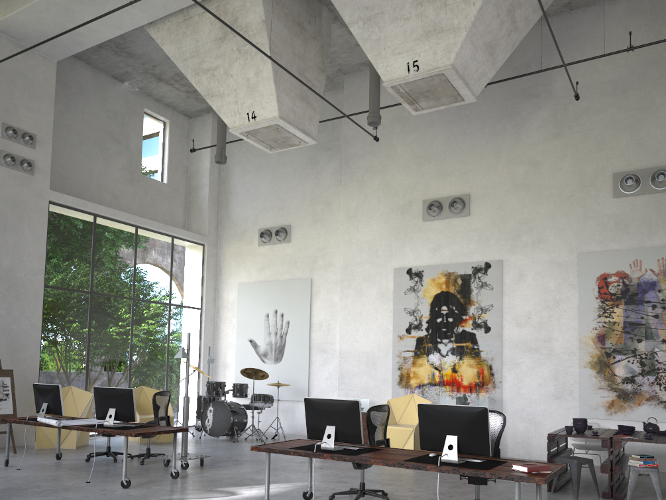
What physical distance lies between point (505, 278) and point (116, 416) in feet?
24.8

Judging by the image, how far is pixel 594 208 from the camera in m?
10.9

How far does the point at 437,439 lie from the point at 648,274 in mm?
6632

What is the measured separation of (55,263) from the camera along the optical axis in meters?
28.1

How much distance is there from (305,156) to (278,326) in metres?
4.37

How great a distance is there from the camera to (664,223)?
33.7 feet

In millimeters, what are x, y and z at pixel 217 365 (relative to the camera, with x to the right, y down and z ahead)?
(-3126, 3116, 15493)

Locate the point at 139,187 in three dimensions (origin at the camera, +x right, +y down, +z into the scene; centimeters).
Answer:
(-492, -157, 1513)

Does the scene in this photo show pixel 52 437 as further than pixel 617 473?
Yes

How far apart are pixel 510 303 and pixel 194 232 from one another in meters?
8.87

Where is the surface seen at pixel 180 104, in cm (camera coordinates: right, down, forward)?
(-406, -383, 1616)

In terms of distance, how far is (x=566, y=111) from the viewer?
11570 millimetres

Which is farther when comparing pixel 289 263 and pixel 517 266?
pixel 289 263

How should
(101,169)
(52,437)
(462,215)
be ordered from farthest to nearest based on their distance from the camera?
(101,169), (462,215), (52,437)

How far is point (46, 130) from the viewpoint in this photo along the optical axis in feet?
40.1

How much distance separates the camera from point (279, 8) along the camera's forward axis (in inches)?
414

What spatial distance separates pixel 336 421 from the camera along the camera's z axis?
20.0 feet

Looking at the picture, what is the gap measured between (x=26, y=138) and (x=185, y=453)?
705cm

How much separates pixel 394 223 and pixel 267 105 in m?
4.12

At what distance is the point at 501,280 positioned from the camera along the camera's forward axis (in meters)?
11.5

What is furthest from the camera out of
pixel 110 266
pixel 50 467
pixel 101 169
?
pixel 110 266

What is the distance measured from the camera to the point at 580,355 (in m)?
10.5
